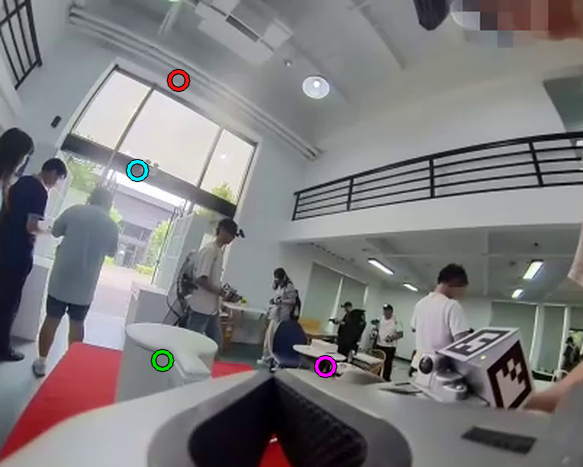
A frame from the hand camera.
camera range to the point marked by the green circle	0.17 meters.
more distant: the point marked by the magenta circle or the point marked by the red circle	The point marked by the red circle.
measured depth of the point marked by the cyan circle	2.90 meters.
